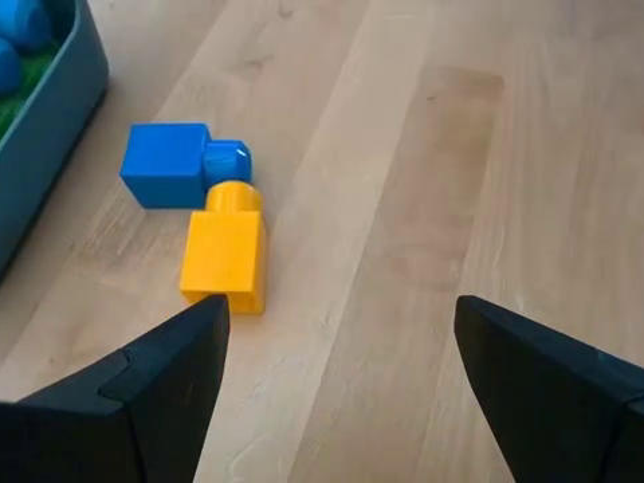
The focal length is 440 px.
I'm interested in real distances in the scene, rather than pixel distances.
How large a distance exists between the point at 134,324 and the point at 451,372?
5.71 inches

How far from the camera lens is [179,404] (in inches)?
2.90

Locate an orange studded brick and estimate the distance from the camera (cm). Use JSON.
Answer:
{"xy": [226, 251], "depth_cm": 18.3}

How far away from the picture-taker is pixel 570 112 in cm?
25.1

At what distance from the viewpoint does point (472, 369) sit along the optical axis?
99 mm

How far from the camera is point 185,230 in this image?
22.1 cm

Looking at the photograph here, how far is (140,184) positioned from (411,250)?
13.6 centimetres

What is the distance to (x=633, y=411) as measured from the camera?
0.190 ft

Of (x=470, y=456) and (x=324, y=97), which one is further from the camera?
(x=324, y=97)

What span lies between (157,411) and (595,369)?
6.8 cm

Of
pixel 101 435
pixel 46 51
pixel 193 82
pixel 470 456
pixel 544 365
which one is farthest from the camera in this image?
pixel 193 82

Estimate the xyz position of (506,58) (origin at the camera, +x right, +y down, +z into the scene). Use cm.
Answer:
(11.2, -11.2, 27.1)

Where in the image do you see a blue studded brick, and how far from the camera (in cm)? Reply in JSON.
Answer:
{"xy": [172, 164], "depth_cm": 20.3}

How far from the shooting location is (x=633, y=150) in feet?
0.78

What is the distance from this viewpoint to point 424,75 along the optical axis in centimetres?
26.6

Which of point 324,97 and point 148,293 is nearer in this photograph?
point 148,293

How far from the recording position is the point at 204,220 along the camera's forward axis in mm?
189

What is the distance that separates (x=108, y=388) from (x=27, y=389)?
6.61 inches

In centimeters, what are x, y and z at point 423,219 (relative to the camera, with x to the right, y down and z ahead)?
(5.1, -1.1, 22.2)
